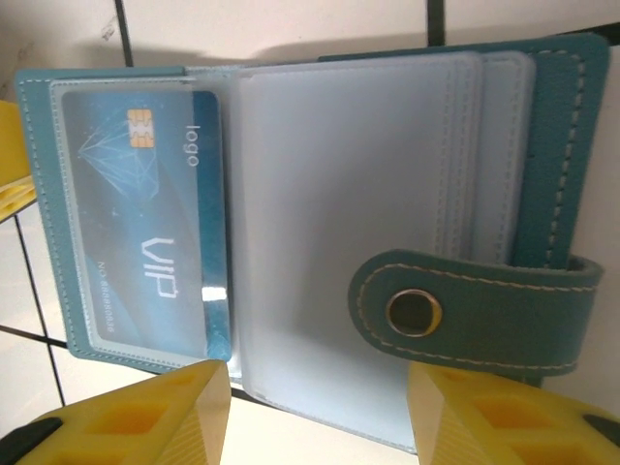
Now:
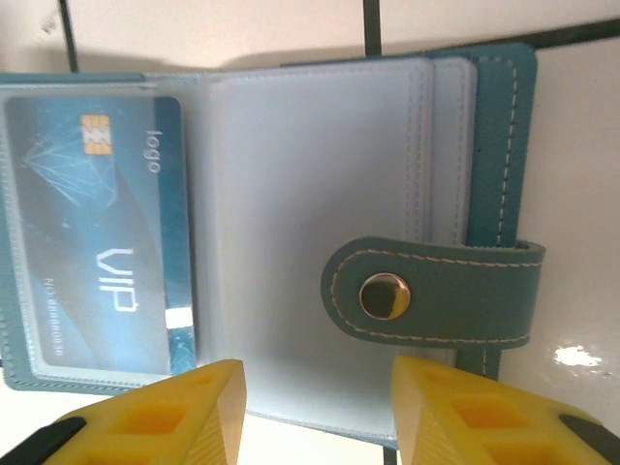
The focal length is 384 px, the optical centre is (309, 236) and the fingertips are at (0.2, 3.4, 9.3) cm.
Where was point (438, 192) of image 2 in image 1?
[482, 200]
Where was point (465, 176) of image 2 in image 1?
[514, 184]
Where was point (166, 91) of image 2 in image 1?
[203, 85]
